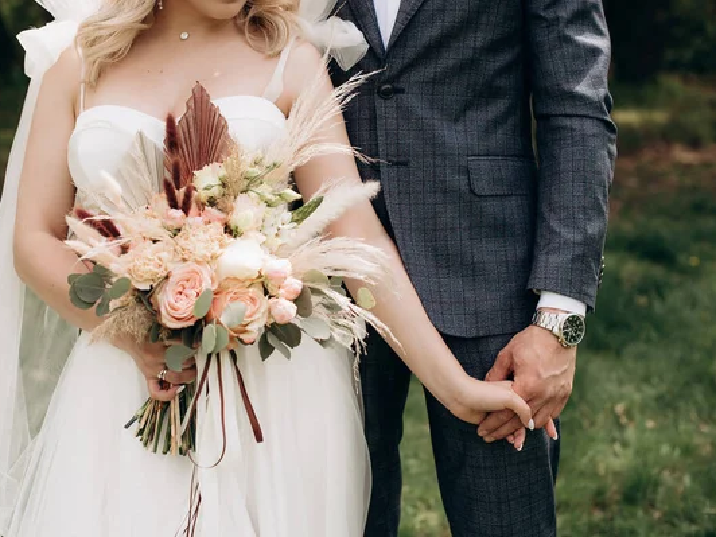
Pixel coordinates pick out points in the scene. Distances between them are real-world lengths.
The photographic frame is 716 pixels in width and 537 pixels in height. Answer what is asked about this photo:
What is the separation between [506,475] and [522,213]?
692 millimetres

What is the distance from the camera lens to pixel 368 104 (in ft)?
8.55

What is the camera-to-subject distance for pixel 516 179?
2653mm

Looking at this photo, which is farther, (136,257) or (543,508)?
(543,508)

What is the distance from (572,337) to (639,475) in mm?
1792

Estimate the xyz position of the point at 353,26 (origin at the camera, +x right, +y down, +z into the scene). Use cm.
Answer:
(-1, -62, 258)

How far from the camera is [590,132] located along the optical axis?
252 centimetres

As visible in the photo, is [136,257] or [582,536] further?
[582,536]

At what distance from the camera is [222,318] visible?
81.4 inches

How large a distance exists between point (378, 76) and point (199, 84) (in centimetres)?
46

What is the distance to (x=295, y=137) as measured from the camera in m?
2.28

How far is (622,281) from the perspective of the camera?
6101 mm

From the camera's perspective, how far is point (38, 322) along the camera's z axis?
2.86 metres

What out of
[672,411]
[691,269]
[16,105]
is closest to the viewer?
[672,411]

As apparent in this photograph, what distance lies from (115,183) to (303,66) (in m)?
0.74

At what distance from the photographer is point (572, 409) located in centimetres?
471

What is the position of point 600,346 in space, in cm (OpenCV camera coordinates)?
(129, 41, 536)

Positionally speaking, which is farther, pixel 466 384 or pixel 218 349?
pixel 466 384

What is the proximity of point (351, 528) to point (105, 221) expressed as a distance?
1.04 meters

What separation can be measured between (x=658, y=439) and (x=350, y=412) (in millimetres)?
2189

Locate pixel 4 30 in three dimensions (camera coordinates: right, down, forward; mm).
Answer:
(-4550, -3068, 12937)

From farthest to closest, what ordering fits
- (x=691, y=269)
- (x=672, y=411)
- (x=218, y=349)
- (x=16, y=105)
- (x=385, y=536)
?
(x=16, y=105), (x=691, y=269), (x=672, y=411), (x=385, y=536), (x=218, y=349)

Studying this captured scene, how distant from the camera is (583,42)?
98.6 inches
